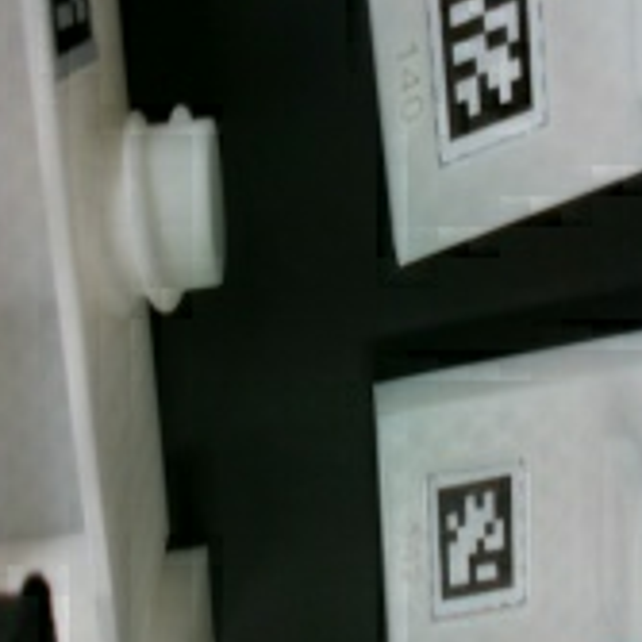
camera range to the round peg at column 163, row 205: 12 cm.
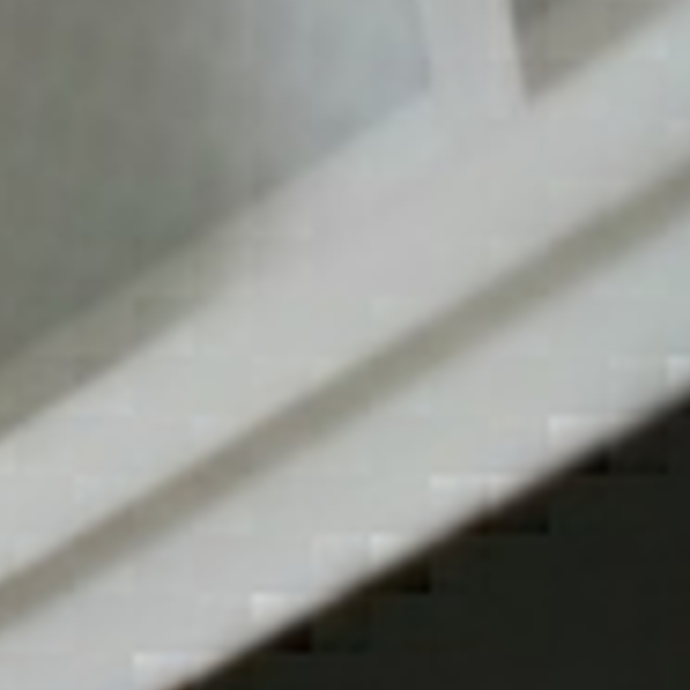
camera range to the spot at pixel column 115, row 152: 14 cm.
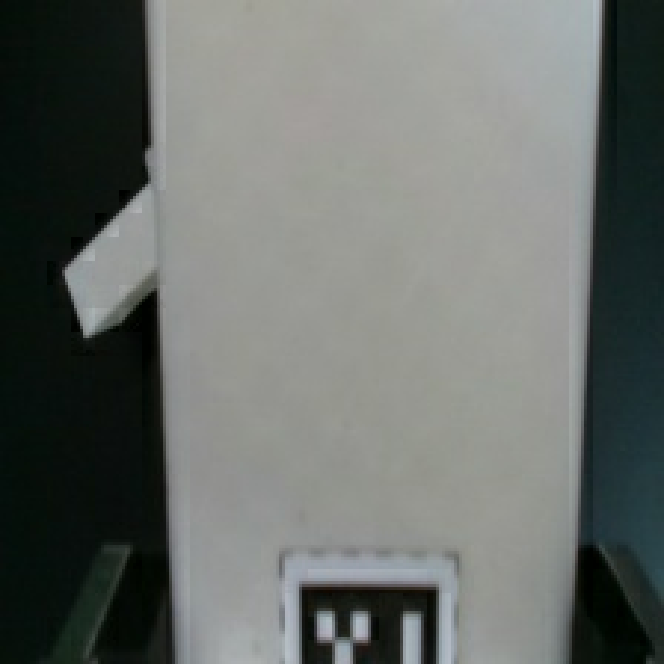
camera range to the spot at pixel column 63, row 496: 26 cm.
